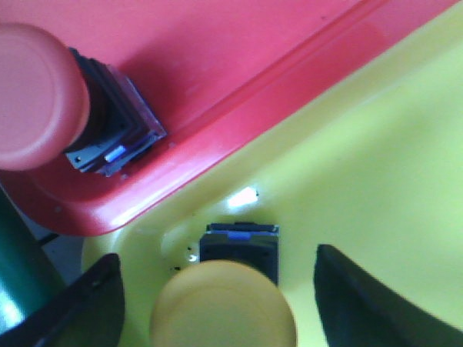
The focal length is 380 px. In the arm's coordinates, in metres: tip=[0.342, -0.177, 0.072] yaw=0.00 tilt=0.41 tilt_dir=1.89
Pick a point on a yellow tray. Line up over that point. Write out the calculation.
Yellow tray: pixel (371, 170)
Spot straight below the gripper: (224, 279)
Offset right in the image ≈ 0.056 m
Offset up in the image ≈ 0.034 m
Image right, in the arm's axes = (cos(yaw), sin(yaw)) = (cos(0.00), sin(0.00)) = (1.000, 0.000)
Image up, in the arm's axes = (-sin(yaw), cos(yaw)) = (0.000, 1.000)
Move = offset right × image right + offset up × image up = 0.056 × (1.000, 0.000) + 0.034 × (0.000, 1.000) = (0.056, 0.034) m
Target = tip + move = (0.342, -0.177) + (0.056, 0.034) = (0.398, -0.143) m
Length of the move = √(0.056² + 0.034²) = 0.066 m
Lined up already (within 0.02 m)? 0.066 ≥ 0.02, so no
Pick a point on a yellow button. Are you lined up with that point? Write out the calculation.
Yellow button: pixel (224, 317)
Spot straight below the gripper: (224, 279)
Offset right in the image ≈ 0.002 m
Offset up in the image ≈ -0.004 m
Image right, in the arm's axes = (cos(yaw), sin(yaw)) = (cos(0.00), sin(0.00)) = (1.000, 0.000)
Image up, in the arm's axes = (-sin(yaw), cos(yaw)) = (0.000, 1.000)
Move = offset right × image right + offset up × image up = 0.002 × (1.000, 0.000) + (-0.004) × (0.000, 1.000) = (0.002, -0.004) m
Target = tip + move = (0.342, -0.177) + (0.002, -0.004) = (0.344, -0.181) m
Length of the move = √(0.002² + (-0.004)²) = 0.004 m
Lined up (within 0.02 m)? 0.004 < 0.02, so yes
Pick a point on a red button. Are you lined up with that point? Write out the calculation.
Red button: pixel (24, 95)
Spot straight below the gripper: (224, 279)
Offset right in the image ≈ -0.047 m
Offset up in the image ≈ 0.053 m
Image right, in the arm's axes = (cos(yaw), sin(yaw)) = (cos(0.00), sin(0.00)) = (1.000, 0.000)
Image up, in the arm's axes = (-sin(yaw), cos(yaw)) = (0.000, 1.000)
Move = offset right × image right + offset up × image up = -0.047 × (1.000, 0.000) + 0.053 × (0.000, 1.000) = (-0.047, 0.053) m
Target = tip + move = (0.342, -0.177) + (-0.047, 0.053) = (0.295, -0.124) m
Length of the move = √((-0.047)² + 0.053²) = 0.071 m
Lined up (within 0.02 m)? 0.071 ≥ 0.02, so no
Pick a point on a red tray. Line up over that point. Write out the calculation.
Red tray: pixel (224, 69)
Spot straight below the gripper: (224, 279)
Offset right in the image ≈ -0.004 m
Offset up in the image ≈ 0.080 m
Image right, in the arm's axes = (cos(yaw), sin(yaw)) = (cos(0.00), sin(0.00)) = (1.000, 0.000)
Image up, in the arm's axes = (-sin(yaw), cos(yaw)) = (0.000, 1.000)
Move = offset right × image right + offset up × image up = -0.004 × (1.000, 0.000) + 0.080 × (0.000, 1.000) = (-0.004, 0.080) m
Target = tip + move = (0.342, -0.177) + (-0.004, 0.080) = (0.338, -0.097) m
Length of the move = √((-0.004)² + 0.080²) = 0.080 m
Lined up already (within 0.02 m)? 0.080 ≥ 0.02, so no
